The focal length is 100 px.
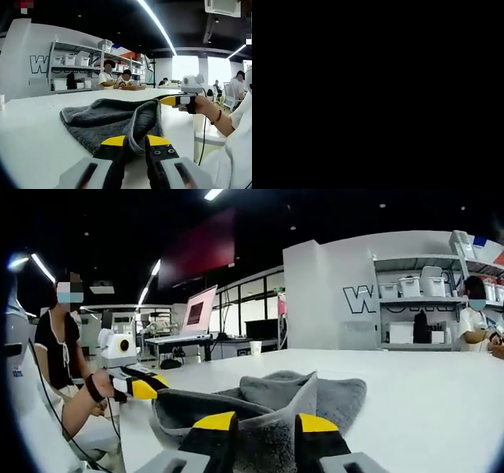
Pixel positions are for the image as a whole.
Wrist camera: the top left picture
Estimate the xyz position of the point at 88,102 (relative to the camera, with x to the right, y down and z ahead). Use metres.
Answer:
(-0.237, 0.047, 0.578)

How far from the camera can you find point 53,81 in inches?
71.38

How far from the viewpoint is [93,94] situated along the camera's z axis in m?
0.933

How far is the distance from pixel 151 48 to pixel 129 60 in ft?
6.480

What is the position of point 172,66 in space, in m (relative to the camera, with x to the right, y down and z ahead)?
(2.881, -1.794, 5.345)

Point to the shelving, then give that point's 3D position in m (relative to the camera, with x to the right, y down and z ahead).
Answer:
[74, 66], at (-1.224, -0.645, 1.969)

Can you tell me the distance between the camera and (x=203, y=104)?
0.827 feet

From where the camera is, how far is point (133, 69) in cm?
427.3

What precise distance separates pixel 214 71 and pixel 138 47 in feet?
15.643

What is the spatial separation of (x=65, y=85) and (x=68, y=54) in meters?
0.978

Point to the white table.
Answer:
(29,130)

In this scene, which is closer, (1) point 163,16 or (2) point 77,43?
(1) point 163,16

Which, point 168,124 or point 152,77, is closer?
point 168,124

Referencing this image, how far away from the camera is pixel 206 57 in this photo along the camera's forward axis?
387.3 centimetres

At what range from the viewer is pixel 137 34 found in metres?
3.249

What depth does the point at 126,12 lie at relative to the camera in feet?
6.369

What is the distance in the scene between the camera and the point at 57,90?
1.833 m

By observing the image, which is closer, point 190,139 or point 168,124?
point 190,139

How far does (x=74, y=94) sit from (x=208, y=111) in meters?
1.047
